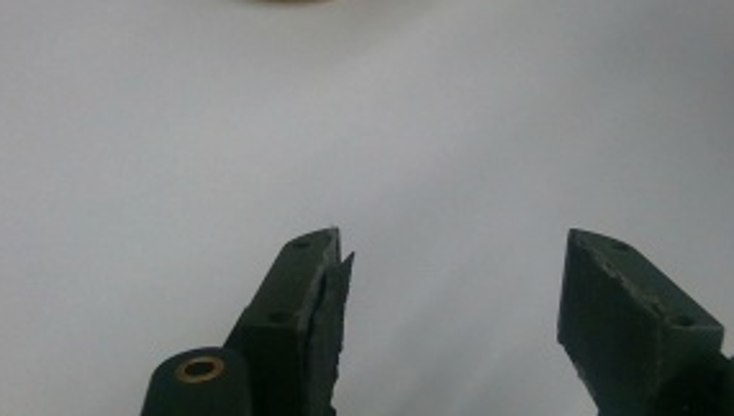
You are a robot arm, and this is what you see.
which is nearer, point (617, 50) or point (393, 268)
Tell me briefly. Comparing how far point (617, 50) and point (393, 268) are from the camera, the nearer is point (393, 268).
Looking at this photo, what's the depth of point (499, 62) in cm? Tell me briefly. In camera coordinates, point (499, 62) has a depth of 26 centimeters.
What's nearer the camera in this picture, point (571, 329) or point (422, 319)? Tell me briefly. Of point (422, 319) and point (571, 329), the one nearer the lens is point (571, 329).
